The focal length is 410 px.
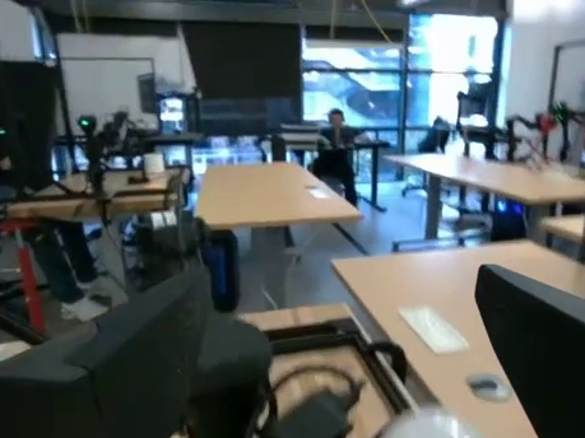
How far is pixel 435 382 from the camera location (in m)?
0.711

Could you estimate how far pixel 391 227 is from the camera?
12.354 ft

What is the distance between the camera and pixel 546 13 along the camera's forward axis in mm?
3998

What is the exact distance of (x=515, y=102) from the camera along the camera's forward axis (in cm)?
436.0

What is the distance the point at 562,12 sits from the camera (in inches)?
152.14

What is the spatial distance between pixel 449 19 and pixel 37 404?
5.114 m

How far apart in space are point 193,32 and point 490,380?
7.021 feet

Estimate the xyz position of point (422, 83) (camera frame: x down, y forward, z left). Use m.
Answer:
(-1.481, 4.408, -1.423)

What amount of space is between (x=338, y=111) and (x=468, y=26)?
1811mm

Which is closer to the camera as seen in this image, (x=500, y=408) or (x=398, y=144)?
(x=500, y=408)

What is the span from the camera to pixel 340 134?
4042 mm

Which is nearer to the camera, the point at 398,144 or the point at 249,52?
the point at 249,52

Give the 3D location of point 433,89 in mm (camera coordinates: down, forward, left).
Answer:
(-1426, 4447, -1564)

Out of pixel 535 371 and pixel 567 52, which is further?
pixel 567 52

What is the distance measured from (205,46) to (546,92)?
3629mm

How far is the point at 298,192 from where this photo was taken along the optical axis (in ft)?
7.284

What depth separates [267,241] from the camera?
8.391ft

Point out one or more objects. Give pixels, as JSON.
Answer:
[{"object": "bulb", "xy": [430, 429]}]
